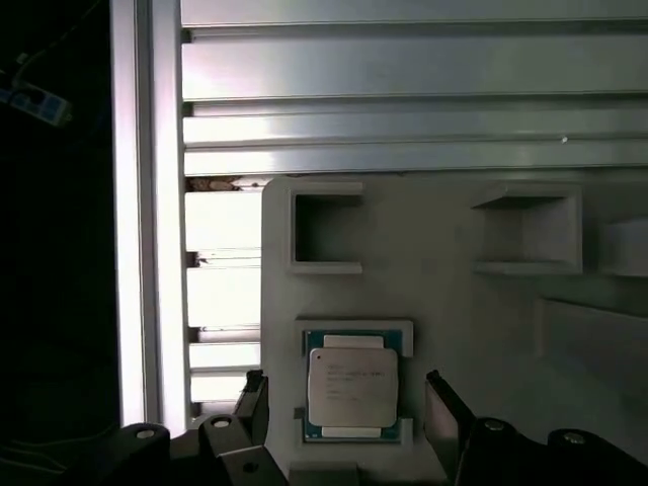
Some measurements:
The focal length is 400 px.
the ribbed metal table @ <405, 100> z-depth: 21.4cm
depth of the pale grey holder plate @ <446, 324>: 20.6cm
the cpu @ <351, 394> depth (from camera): 19.1cm
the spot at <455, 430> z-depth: 11.0cm
